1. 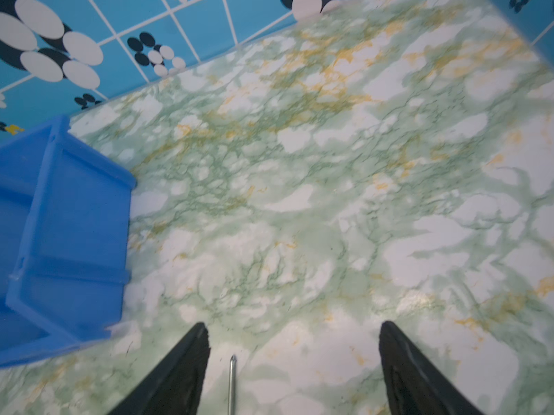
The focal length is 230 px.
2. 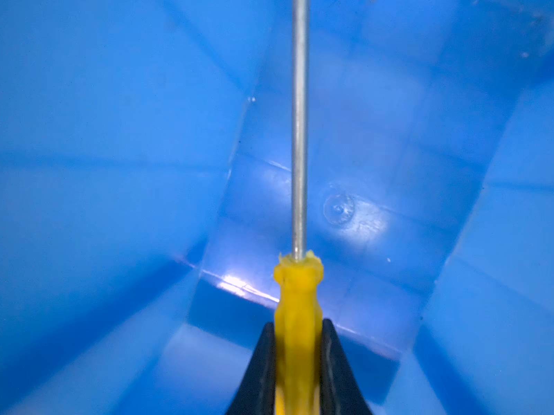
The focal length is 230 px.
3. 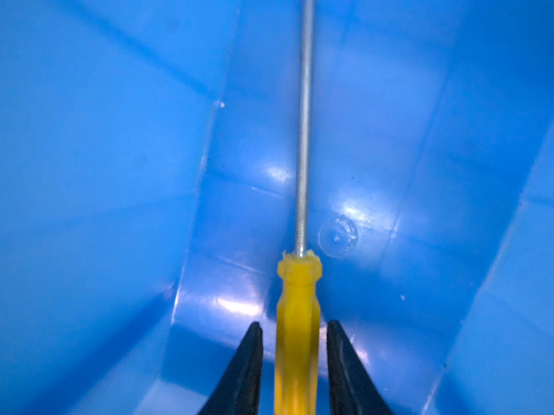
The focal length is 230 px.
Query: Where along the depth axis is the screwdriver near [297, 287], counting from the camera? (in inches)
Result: 3.3 inches
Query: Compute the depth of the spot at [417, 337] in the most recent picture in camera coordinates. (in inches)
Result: 4.0 inches
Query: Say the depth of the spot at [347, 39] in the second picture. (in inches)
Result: 4.4 inches
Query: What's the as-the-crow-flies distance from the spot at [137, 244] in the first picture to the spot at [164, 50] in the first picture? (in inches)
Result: 13.8 inches
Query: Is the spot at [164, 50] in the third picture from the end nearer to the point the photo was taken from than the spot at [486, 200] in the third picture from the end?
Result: No
